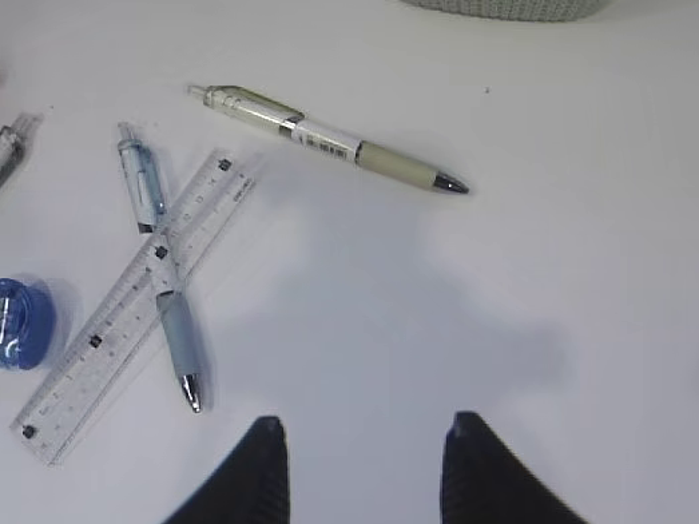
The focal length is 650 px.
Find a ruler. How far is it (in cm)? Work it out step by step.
Position in the image: (56, 413)
Edge pixels: (32, 450), (235, 160)
Apparent size = √((235 − 32)² + (450 − 160)²) = 354 px
Real size ≈ 16.1 cm
Depth = focal length × real size ÷ apparent size = 650 × 16.1 ÷ 354 = 29.6 cm
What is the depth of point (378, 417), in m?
0.281
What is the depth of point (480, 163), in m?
0.308
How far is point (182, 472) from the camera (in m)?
0.284
